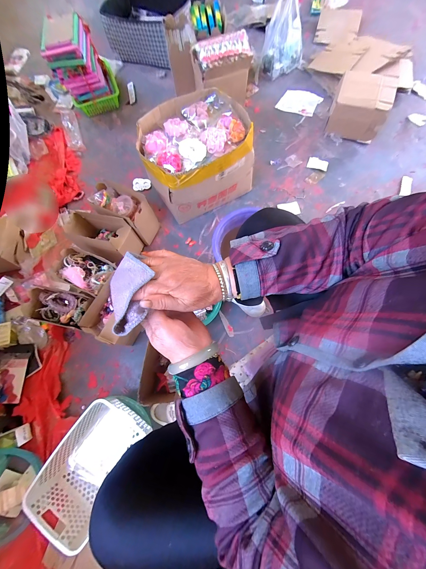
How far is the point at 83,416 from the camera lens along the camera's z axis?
0.551 metres

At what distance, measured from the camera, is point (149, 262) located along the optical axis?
0.300m

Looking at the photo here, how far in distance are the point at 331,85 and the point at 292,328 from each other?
1.501m

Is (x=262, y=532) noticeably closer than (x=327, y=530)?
No

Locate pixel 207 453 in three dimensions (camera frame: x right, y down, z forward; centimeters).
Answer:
(-0.6, 19.3, 23.9)

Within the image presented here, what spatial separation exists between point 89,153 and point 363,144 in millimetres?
1367

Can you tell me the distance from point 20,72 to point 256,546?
7.525 feet

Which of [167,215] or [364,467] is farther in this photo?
[167,215]

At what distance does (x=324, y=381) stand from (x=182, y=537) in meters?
0.280

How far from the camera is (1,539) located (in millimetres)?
574

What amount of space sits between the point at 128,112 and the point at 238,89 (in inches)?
24.22

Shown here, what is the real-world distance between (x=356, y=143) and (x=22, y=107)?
1758 mm

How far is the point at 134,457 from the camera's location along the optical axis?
0.331 m

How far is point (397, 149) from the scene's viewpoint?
1031 millimetres

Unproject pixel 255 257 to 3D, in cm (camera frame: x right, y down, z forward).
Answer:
(5.8, -3.5, 29.1)

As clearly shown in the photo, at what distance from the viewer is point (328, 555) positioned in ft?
0.415

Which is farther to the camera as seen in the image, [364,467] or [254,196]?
[254,196]

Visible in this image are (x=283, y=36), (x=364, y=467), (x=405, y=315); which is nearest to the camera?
(x=364, y=467)

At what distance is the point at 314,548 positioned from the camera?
133 mm

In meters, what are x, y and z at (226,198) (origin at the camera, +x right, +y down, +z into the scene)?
(0.055, -0.359, 0.905)

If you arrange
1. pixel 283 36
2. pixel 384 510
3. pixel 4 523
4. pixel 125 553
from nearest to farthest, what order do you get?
1. pixel 384 510
2. pixel 125 553
3. pixel 4 523
4. pixel 283 36

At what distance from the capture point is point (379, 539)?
11.9 cm

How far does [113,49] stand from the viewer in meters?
1.371
